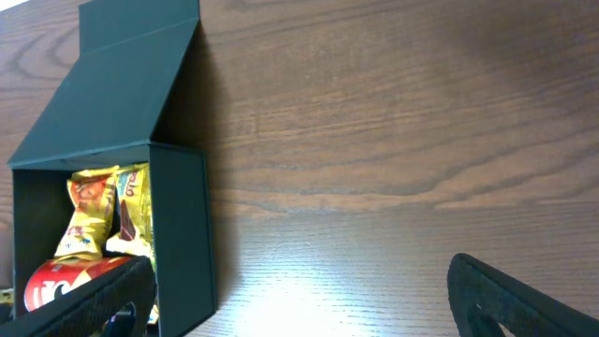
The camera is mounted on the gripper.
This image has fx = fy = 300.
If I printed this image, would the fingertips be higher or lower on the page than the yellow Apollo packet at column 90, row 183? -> lower
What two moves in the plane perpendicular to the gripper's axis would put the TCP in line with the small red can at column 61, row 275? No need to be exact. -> 10 in to the left; 6 in down
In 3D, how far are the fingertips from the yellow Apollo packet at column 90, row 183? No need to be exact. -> 14 in
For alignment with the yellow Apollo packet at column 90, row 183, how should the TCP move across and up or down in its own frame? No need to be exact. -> 10 in to the left; 4 in down
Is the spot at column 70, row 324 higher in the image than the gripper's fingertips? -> no
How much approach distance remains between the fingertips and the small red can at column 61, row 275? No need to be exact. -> 7 in
